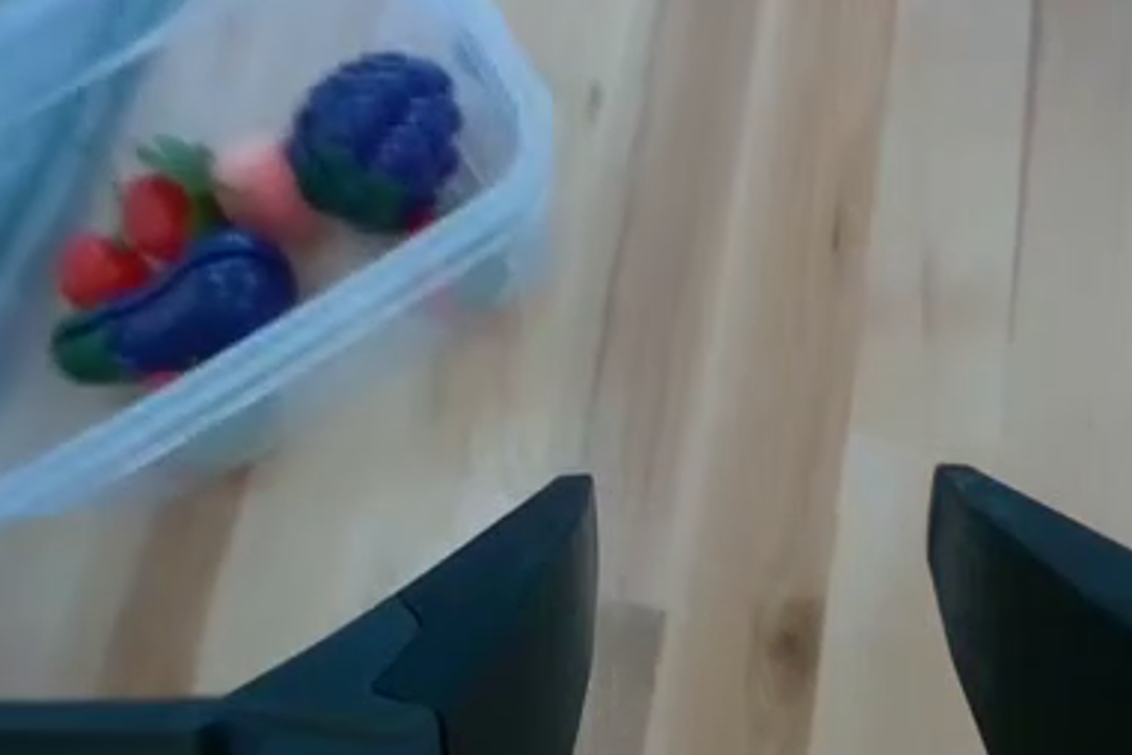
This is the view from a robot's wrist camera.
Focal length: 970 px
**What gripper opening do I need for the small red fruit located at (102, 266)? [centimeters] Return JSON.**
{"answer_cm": 2.4}

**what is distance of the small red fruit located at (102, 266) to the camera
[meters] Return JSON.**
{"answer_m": 0.287}

